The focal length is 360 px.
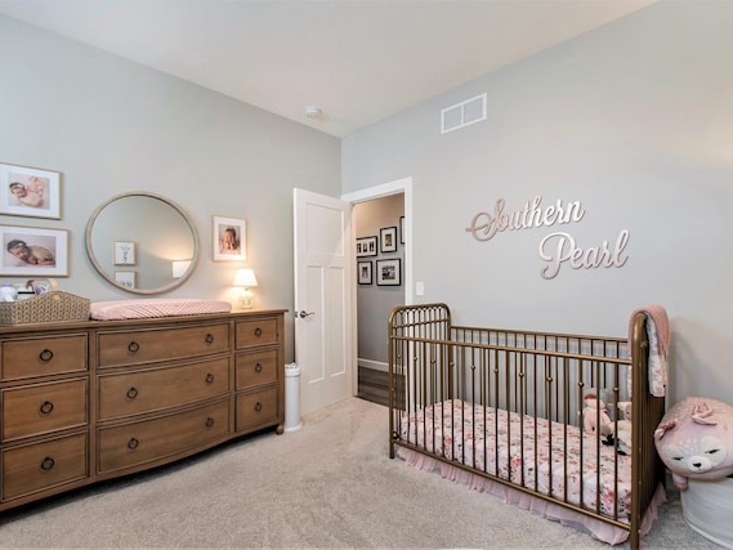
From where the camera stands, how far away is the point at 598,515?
1512mm

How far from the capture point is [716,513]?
58.6 inches

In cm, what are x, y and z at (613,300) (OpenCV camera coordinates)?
(142, 15, 206)

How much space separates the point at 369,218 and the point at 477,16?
296 centimetres

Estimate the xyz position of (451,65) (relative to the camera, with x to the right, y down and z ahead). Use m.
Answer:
(0.58, -1.45, 2.46)

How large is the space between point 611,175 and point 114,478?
331 cm

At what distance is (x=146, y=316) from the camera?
6.76 ft

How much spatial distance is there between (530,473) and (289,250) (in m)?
2.45

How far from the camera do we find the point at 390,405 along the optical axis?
2267 mm

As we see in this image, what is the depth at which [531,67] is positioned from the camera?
2.38m

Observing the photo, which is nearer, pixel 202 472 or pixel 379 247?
pixel 202 472

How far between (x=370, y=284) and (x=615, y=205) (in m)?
3.14

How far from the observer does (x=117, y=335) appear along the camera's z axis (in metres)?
1.94

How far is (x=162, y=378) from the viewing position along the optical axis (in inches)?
82.2

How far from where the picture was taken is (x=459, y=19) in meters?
2.02

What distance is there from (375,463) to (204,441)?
1.09 meters

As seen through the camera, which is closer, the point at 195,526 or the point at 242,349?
the point at 195,526

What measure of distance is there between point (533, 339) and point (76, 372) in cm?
259

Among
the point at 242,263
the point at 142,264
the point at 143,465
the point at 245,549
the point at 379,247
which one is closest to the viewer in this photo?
the point at 245,549

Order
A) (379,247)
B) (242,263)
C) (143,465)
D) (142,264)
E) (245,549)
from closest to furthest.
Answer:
(245,549), (143,465), (142,264), (242,263), (379,247)

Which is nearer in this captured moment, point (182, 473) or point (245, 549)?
point (245, 549)

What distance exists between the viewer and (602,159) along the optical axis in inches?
82.8

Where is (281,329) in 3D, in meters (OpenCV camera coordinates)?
(-0.65, 0.42, 2.73)
